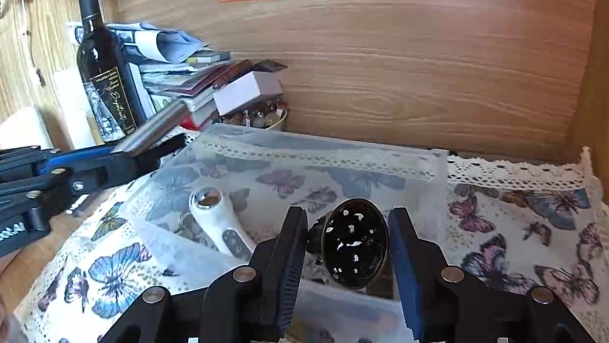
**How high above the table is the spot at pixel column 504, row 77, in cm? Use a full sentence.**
Measured up from the table, the spot at pixel column 504, row 77 is at 9.9 centimeters.

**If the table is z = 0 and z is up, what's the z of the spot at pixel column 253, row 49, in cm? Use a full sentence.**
The spot at pixel column 253, row 49 is 11.4 centimeters above the table.

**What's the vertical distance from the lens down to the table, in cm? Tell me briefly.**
The lens's height over the table is 22.4 centimeters.

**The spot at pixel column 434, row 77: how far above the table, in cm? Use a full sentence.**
Measured up from the table, the spot at pixel column 434, row 77 is at 8.6 centimeters.

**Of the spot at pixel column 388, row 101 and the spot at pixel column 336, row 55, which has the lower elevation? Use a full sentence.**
The one that's lower is the spot at pixel column 388, row 101.

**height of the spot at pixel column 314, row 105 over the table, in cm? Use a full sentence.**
The spot at pixel column 314, row 105 is 3.1 centimeters above the table.

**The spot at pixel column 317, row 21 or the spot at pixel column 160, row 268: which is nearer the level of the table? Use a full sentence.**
Of the spot at pixel column 317, row 21 and the spot at pixel column 160, row 268, the spot at pixel column 160, row 268 is lower.

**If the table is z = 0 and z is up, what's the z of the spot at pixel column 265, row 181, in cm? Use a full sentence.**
Relative to the table, the height of the spot at pixel column 265, row 181 is 0.0 centimeters.

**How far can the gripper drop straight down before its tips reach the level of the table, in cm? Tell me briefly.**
The fingertips are 12.3 centimeters off the table.

